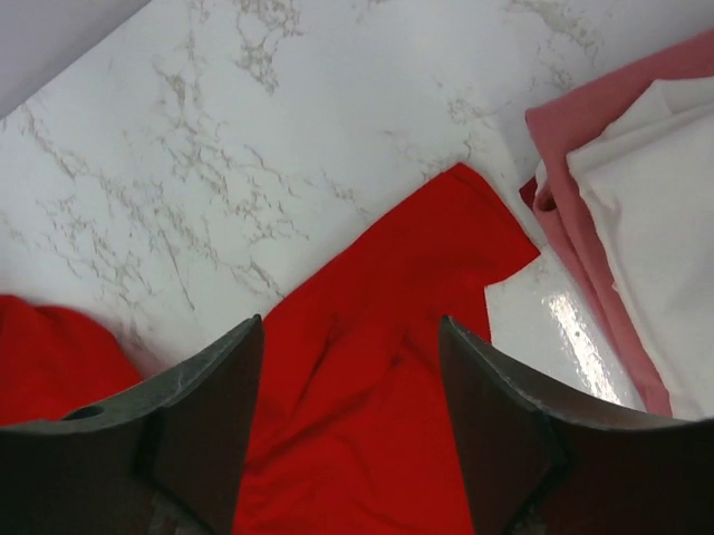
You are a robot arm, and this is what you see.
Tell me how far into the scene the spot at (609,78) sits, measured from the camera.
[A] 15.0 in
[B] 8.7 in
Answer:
[B] 8.7 in
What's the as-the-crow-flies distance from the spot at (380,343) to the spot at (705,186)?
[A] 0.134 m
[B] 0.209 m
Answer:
[B] 0.209 m
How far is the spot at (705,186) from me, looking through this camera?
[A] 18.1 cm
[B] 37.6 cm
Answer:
[A] 18.1 cm
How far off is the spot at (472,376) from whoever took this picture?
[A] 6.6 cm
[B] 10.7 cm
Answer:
[B] 10.7 cm
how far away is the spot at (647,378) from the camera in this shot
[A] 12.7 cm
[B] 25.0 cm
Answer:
[B] 25.0 cm
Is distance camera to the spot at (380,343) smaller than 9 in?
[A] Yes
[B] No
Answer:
[B] No
